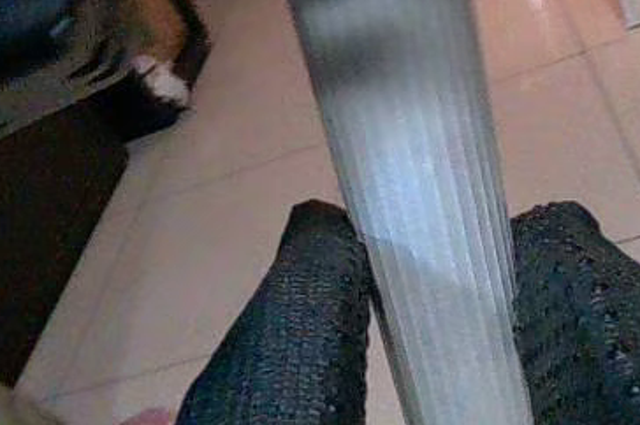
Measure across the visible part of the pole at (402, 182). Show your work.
Actual size ≈ 2.0 cm
Endpoints: (341, 193), (499, 167)
Apparent size = √((499 − 341)² + (193 − 167)²) = 160 px
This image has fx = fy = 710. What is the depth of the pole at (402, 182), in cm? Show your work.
Depth = focal length × actual size ÷ apparent size = 710 × 2.0 ÷ 160 = 8.9 cm
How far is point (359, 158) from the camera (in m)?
0.084
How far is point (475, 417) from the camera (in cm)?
9.3
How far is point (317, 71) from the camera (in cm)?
8.0
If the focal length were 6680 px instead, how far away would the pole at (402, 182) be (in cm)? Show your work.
Depth = focal length × actual size ÷ apparent size = 6680 × 2.0 ÷ 160 = 83.5 cm
